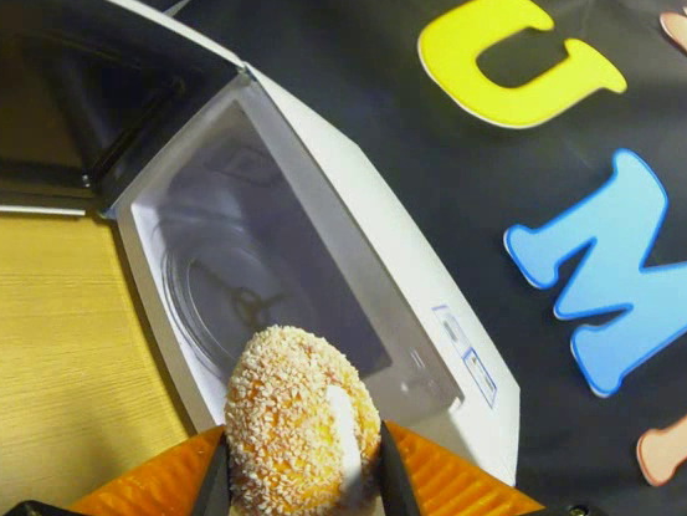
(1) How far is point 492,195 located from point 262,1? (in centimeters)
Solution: 59.7
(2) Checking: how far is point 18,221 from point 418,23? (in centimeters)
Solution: 68.4
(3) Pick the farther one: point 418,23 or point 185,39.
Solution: point 418,23
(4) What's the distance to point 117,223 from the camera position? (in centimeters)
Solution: 37.7
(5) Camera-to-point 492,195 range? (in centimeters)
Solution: 55.5
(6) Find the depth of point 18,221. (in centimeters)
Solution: 26.6
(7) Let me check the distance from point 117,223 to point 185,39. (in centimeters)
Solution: 24.5
